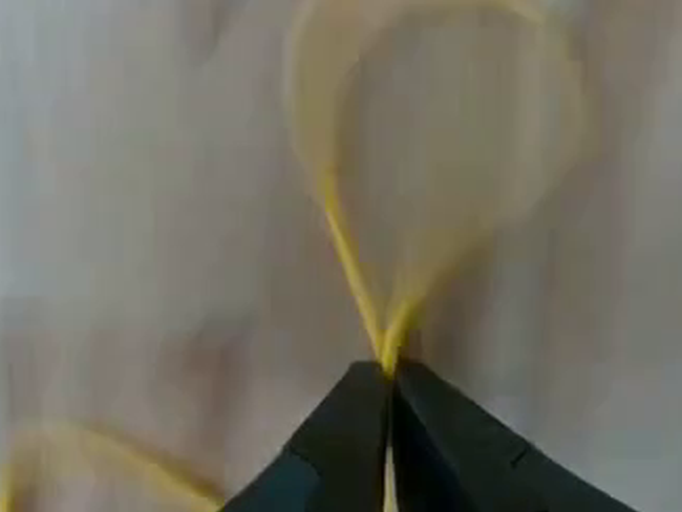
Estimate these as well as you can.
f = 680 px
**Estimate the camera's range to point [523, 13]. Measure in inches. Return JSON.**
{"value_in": 3.8}

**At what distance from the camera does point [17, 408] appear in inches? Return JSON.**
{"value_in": 4.4}

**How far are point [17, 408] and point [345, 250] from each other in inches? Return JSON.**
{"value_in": 2.4}

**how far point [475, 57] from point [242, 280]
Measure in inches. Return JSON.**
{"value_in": 1.9}

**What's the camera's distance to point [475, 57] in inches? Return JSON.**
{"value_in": 3.8}

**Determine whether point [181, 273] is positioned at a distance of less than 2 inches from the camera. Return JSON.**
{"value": false}

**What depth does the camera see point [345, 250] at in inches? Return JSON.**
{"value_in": 4.1}

